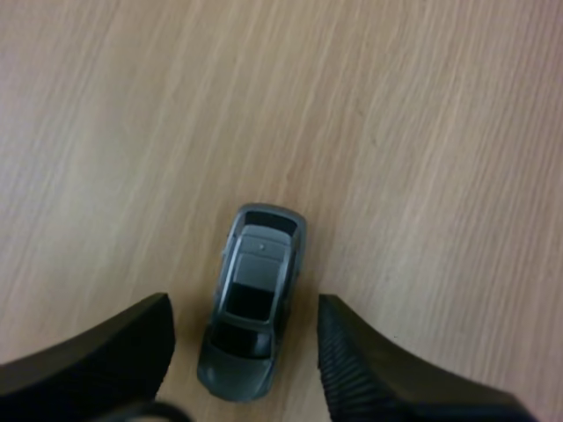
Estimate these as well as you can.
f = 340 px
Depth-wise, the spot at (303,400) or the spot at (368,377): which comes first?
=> spot at (368,377)
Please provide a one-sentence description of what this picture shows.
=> A small grey toy car rests on a light brown wood-grain surface between the two dark fingers of a gripper.
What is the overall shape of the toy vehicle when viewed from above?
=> It is elongated with rounded ends.
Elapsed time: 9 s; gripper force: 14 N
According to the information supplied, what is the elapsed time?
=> The elapsed time is 9 s.
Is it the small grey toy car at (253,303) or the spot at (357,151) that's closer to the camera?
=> small grey toy car at (253,303)
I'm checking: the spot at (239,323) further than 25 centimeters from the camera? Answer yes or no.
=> no
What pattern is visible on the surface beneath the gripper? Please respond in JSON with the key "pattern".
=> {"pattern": "wood grain"}
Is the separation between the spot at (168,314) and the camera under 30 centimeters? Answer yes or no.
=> yes
